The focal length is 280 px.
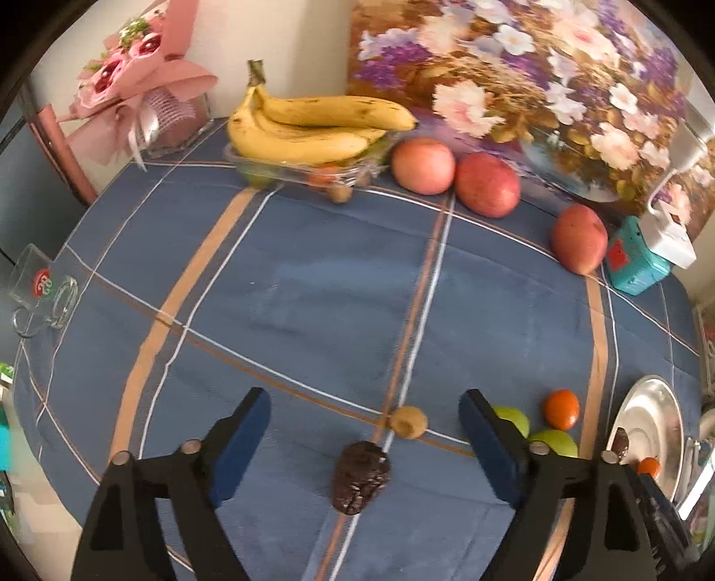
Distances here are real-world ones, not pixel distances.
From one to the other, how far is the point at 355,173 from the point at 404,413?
20.9cm

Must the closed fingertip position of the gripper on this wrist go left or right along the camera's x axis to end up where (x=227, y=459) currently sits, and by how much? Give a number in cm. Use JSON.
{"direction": "left", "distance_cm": 3.9}

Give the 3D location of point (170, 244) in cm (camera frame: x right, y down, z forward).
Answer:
(-22.3, -8.1, 25.7)

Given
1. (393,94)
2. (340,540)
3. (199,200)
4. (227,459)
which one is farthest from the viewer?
(199,200)

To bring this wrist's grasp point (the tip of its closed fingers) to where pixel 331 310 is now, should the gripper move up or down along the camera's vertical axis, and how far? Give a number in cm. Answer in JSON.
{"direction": "up", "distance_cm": 3.7}

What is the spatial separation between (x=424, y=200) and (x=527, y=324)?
17.1 cm

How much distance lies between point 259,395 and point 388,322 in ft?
0.47

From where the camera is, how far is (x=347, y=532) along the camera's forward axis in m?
0.16

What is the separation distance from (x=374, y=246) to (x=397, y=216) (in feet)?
0.16

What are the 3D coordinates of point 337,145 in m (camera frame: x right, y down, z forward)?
(-0.024, -0.163, 0.231)

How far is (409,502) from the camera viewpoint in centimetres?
16.8

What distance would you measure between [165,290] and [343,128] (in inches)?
10.12

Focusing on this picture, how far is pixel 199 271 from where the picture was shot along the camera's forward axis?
242 mm

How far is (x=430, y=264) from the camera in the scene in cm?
24.7

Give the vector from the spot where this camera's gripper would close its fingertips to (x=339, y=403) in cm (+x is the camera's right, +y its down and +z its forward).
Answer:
(-1.7, 3.3, 6.7)

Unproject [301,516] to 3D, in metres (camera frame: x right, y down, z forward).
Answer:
(-0.045, 0.151, 0.161)

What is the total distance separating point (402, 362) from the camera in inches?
8.34

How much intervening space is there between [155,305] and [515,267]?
1.225 ft

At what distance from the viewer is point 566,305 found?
231 millimetres

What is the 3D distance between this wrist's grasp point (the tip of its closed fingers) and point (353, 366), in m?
0.08

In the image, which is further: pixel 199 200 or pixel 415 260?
pixel 199 200

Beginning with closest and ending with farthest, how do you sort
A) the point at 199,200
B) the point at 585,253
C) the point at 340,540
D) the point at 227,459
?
the point at 227,459
the point at 340,540
the point at 585,253
the point at 199,200

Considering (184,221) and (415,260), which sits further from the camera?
(184,221)

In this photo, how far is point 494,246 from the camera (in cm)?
25.9

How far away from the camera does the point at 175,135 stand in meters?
0.32

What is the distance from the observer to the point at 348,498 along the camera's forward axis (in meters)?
0.15
